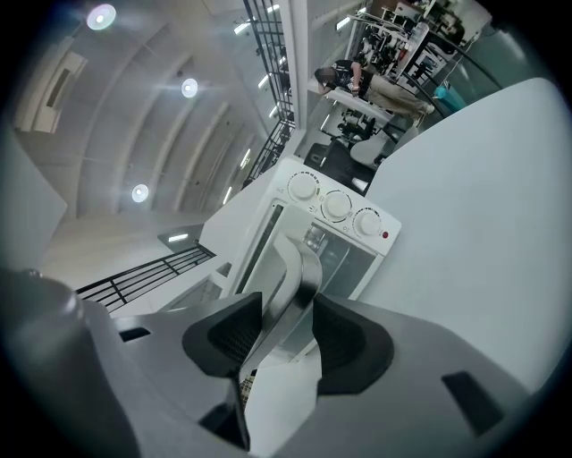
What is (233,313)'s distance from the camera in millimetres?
70

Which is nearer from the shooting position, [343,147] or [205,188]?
[343,147]

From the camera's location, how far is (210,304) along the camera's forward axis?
0.238ft

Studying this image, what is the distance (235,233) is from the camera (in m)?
3.626

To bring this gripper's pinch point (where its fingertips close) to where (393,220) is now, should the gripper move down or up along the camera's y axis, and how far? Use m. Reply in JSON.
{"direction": "up", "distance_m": 0.068}

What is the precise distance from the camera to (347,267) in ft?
0.783

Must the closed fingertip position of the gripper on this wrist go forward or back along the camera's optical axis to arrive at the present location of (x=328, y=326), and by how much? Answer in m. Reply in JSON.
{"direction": "back", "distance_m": 0.025}

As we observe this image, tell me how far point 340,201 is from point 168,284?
335.6 cm

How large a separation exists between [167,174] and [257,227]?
5.289m

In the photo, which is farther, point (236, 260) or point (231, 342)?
point (236, 260)

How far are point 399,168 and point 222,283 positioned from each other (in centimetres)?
369.2

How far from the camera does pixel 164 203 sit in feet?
12.497

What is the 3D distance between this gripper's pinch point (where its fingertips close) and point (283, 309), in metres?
0.016

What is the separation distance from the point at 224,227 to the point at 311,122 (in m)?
4.495

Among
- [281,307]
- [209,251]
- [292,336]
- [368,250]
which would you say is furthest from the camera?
[209,251]

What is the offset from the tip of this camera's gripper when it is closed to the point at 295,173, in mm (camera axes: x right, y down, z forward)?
(21, -145, 111)

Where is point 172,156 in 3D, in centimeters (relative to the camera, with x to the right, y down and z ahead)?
(-358.3, -228.9, 318.7)

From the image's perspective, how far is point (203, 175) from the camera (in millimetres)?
4711

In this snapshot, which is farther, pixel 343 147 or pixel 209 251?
pixel 209 251

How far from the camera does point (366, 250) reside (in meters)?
0.224

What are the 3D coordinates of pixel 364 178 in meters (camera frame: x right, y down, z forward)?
(0.760, -0.495, 1.176)

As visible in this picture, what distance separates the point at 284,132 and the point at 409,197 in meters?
5.483

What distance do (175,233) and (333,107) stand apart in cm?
741.4

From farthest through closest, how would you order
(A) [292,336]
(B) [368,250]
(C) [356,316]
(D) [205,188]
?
(D) [205,188] → (A) [292,336] → (B) [368,250] → (C) [356,316]

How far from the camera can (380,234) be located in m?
0.213

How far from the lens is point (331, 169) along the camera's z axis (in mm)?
1184

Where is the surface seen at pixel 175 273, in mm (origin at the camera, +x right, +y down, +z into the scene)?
(-2686, 1075, 2632)
